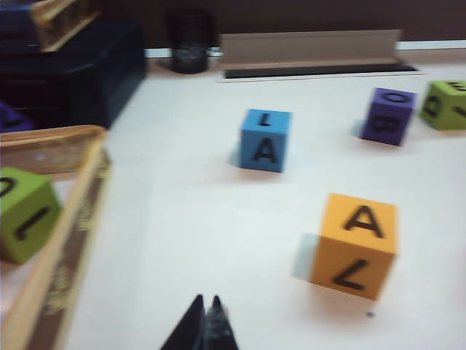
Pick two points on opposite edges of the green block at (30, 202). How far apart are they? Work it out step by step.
Physical size ≈ 6.8 cm
Opposite edges: (30, 172), (30, 257)
Apparent size = 257 − 172 = 85 px
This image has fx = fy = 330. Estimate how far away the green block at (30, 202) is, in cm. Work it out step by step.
Distance from the camera = focal length × physical size / apparent size = 330 × 6.8 / 85 = 26.4 cm
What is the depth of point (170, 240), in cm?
28.5
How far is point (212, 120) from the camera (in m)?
0.47
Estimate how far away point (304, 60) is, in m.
0.69
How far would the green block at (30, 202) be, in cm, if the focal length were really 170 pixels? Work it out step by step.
Distance from the camera = focal length × physical size / apparent size = 170 × 6.8 / 85 = 13.6 cm
